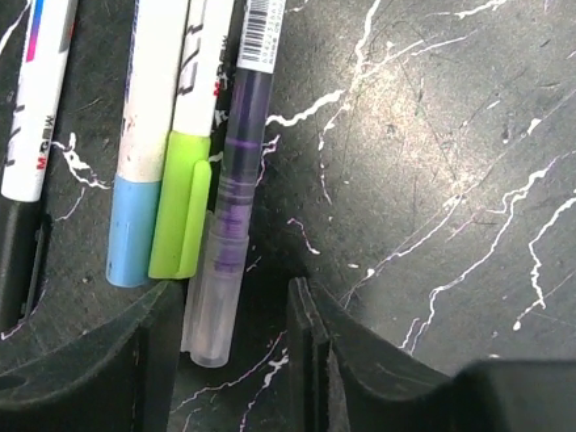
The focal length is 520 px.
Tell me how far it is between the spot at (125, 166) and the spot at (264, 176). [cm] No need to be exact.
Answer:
About 4cm apart.
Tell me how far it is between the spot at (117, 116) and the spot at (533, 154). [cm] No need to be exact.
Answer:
About 11cm apart.
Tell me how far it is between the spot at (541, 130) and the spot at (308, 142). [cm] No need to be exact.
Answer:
About 6cm apart.
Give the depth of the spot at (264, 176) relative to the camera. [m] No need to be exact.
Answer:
Roughly 0.14m.
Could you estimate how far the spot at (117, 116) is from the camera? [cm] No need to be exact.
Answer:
It's 14cm away.
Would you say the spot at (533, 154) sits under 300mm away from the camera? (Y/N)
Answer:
Y.
